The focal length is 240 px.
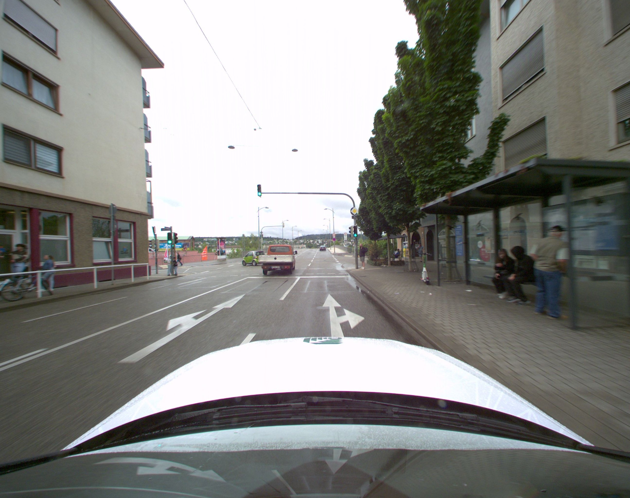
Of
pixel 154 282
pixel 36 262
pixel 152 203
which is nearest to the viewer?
pixel 36 262

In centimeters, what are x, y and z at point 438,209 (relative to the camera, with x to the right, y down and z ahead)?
(419, -133, 831)

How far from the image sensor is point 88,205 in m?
13.0

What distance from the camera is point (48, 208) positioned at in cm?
1108

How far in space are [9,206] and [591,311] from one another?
64.1ft

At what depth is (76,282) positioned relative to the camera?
1220 centimetres

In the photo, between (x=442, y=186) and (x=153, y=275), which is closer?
(x=442, y=186)

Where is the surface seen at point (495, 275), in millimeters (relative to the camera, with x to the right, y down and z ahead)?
(4554, 715, 6090)

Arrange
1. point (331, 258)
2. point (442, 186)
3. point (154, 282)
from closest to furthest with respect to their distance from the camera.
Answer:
point (442, 186), point (154, 282), point (331, 258)

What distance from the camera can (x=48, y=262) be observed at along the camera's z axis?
1033cm

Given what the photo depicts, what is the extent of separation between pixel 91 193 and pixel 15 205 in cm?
351

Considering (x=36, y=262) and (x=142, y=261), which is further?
(x=142, y=261)

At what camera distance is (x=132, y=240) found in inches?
636

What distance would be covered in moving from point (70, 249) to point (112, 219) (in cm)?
290

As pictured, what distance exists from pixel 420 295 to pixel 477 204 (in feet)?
10.2

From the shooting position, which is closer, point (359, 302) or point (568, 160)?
point (568, 160)

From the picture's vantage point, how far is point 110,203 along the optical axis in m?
14.3

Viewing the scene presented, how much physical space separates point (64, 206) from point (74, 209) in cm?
54

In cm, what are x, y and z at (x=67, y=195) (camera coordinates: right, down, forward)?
(-1277, -258, 1194)

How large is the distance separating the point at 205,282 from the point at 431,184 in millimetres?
11586

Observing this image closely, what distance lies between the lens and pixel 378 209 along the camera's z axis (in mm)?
16959

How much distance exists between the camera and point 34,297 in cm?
907

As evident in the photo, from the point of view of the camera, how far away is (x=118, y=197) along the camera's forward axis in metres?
14.9
